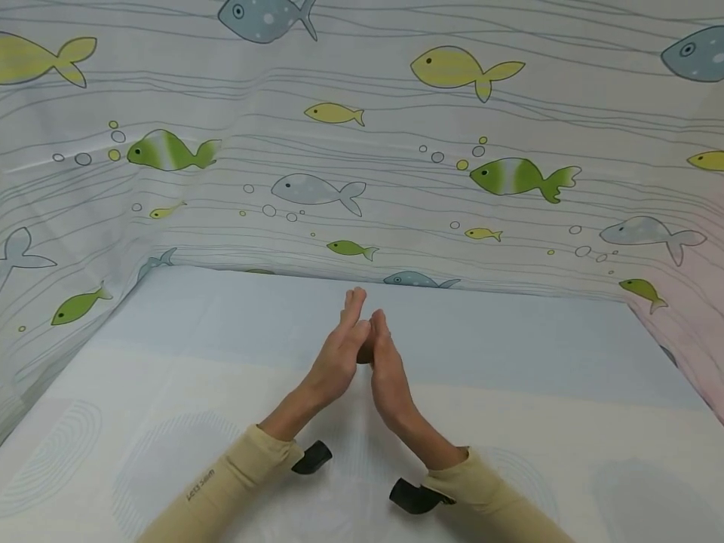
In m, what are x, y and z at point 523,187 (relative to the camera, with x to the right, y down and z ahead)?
(0.272, -0.157, 0.608)

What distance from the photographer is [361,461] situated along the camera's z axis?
1.503 feet

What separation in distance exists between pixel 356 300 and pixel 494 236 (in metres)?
0.35

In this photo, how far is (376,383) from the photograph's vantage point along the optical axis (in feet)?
1.26

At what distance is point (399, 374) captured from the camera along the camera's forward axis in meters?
0.40

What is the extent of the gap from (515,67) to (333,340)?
0.47 metres

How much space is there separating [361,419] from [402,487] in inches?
4.70

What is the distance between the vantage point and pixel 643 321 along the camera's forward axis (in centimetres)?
73.0

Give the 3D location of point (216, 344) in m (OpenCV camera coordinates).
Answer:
(-0.242, 0.135, 0.579)

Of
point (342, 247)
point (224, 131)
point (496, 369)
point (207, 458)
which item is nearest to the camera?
point (207, 458)

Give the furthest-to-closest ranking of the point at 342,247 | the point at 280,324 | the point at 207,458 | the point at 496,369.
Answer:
1. the point at 496,369
2. the point at 342,247
3. the point at 280,324
4. the point at 207,458

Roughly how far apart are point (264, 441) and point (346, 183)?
0.45 meters

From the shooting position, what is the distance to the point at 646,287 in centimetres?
72.3

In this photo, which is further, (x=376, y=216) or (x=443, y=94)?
(x=376, y=216)

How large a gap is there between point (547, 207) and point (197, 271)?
0.69 meters

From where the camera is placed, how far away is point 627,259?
2.316ft

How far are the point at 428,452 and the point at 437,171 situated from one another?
45.7 centimetres

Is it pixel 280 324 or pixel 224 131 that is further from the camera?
pixel 280 324

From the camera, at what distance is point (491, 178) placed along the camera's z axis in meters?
0.60

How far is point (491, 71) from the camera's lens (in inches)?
19.57

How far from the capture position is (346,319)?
1.388 feet

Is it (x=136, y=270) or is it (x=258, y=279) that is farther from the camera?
(x=258, y=279)

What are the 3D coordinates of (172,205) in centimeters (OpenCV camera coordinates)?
(-33.9, -13.2, 61.9)
